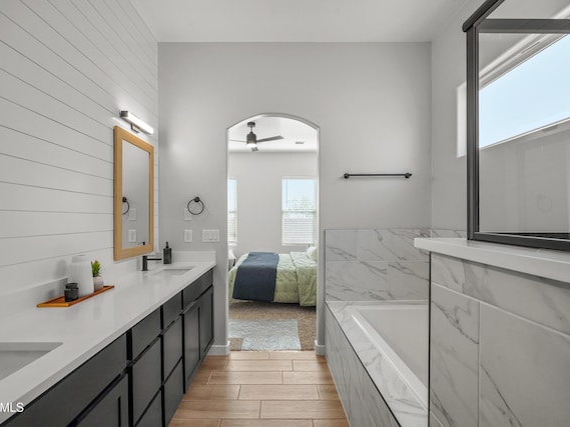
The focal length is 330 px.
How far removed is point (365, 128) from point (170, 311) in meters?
2.34

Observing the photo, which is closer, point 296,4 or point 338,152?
point 296,4

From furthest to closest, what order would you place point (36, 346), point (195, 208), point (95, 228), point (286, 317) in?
point (286, 317), point (195, 208), point (95, 228), point (36, 346)

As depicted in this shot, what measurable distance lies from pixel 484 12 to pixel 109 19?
2228mm

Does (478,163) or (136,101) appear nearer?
(478,163)

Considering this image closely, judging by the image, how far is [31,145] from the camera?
4.87 feet

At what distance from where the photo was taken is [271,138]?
5.40m

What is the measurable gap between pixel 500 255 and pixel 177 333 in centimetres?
185

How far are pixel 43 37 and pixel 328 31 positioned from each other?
2225mm

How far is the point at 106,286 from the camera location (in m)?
2.00

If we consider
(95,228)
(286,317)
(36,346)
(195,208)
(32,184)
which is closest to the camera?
(36,346)

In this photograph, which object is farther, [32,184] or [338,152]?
[338,152]

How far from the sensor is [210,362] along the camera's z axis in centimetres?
295

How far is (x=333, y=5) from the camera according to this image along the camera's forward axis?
261 centimetres

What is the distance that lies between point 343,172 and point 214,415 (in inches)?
87.5

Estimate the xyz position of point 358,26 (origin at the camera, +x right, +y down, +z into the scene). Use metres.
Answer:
(0.63, -1.63, 2.91)

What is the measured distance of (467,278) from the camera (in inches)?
40.2

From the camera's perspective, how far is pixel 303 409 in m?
2.26

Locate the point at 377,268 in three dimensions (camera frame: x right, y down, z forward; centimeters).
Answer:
(86, 52, 315)

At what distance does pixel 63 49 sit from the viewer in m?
1.70

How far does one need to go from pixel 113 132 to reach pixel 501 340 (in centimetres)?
237

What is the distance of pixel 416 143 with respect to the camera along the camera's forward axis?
319 centimetres

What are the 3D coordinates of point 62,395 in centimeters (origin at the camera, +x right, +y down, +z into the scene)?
(-64, 53, 94)
